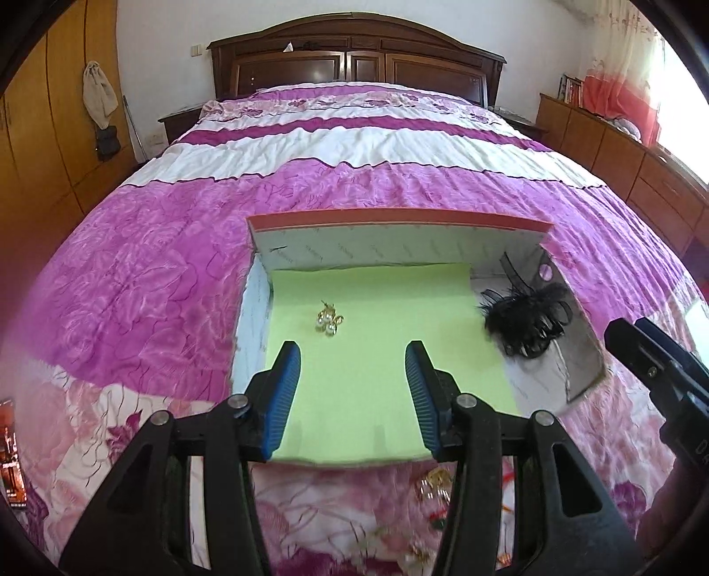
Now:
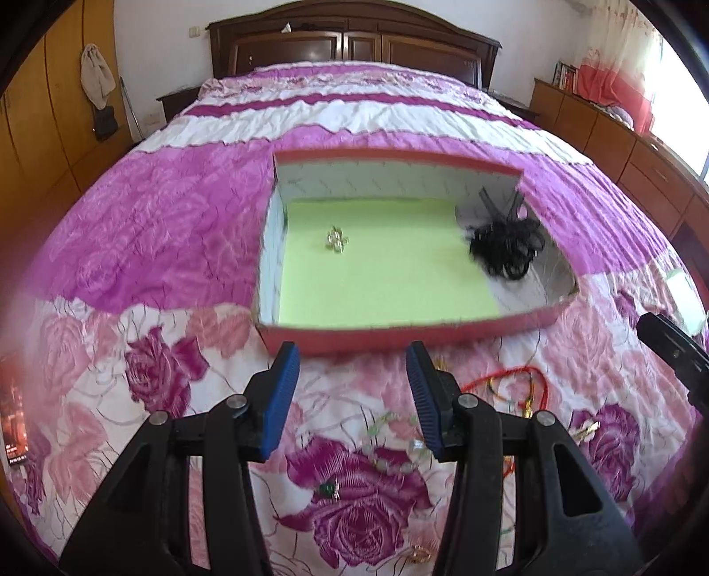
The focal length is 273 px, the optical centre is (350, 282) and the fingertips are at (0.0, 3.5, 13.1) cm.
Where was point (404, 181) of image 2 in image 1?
[410, 245]
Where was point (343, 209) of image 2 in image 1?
[337, 278]
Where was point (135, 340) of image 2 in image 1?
[115, 427]
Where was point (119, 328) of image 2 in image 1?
[99, 409]
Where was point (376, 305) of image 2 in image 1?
[373, 405]
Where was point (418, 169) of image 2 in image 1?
[428, 230]
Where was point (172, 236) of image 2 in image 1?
[149, 303]
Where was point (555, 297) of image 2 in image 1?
[579, 377]
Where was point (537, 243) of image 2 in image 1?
[563, 317]
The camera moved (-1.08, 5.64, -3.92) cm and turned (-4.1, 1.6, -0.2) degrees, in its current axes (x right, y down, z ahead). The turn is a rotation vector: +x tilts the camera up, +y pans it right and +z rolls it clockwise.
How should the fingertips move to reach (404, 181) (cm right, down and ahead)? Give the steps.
Same point in image 1: (410, 245)
Lens distortion: too large to triangulate
Estimated depth ≈ 26.4 cm
Right of the camera ≈ 5.6 cm
Down from the camera ≈ -10.5 cm
From the fingertips = (right, down, depth) − fingertips = (5.6, -10.5, 26.4) − (0.0, 3.5, 13.1) = (5.6, -14.0, 13.3) cm
If I closed now, would that point be between the fingertips? no
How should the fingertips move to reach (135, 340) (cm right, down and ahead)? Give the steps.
Same point in image 1: (115, 427)
Lens distortion: too large to triangulate
Estimated depth ≈ 17.4 cm
Right of the camera ≈ -18.1 cm
Down from the camera ≈ 4.9 cm
From the fingertips = (right, down, depth) − fingertips = (-18.1, 4.9, 17.4) − (0.0, 3.5, 13.1) = (-18.1, 1.4, 4.3) cm
If I closed now, would that point be between the fingertips? no
